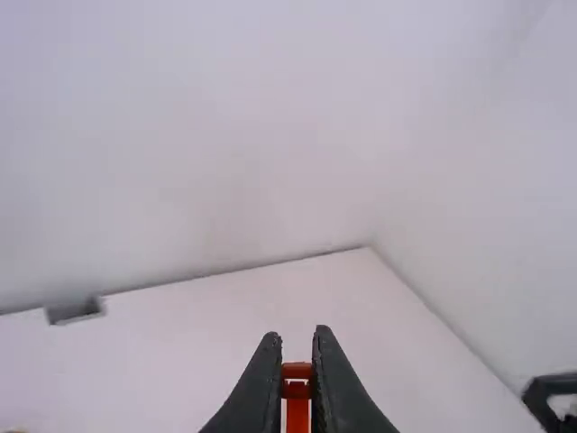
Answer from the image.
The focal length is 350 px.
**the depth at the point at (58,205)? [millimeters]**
373 mm

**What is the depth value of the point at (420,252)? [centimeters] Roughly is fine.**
98 cm

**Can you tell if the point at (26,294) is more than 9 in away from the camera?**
Yes

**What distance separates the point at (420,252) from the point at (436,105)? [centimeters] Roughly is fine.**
41 cm

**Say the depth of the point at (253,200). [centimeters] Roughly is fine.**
58 cm

